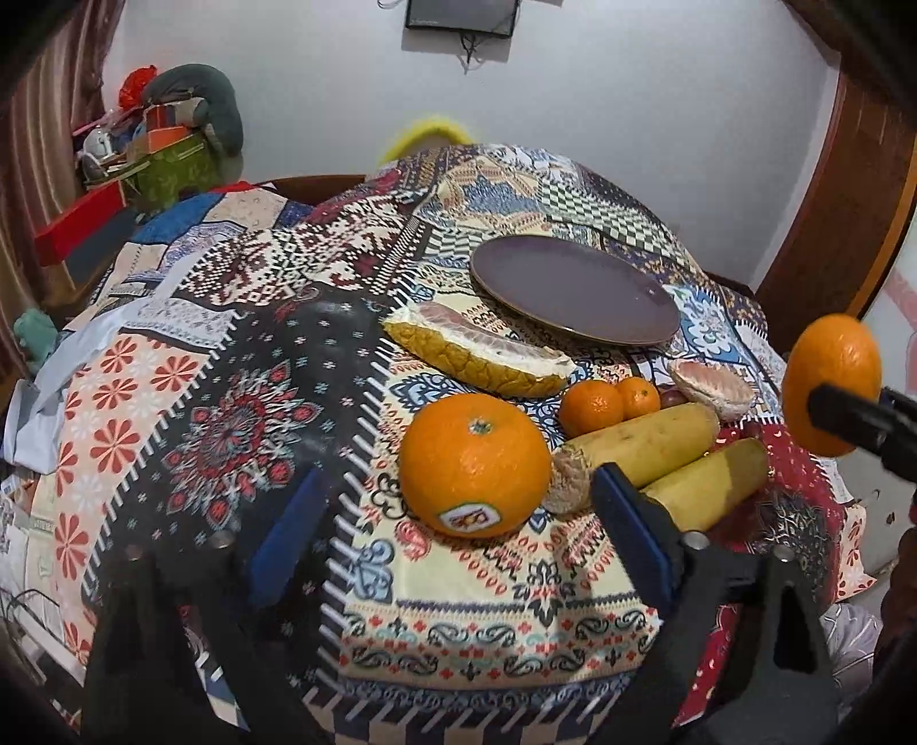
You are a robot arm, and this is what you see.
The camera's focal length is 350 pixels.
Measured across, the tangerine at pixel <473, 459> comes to 59 mm.
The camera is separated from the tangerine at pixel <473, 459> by 119 mm.
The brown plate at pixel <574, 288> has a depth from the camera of 313 mm.
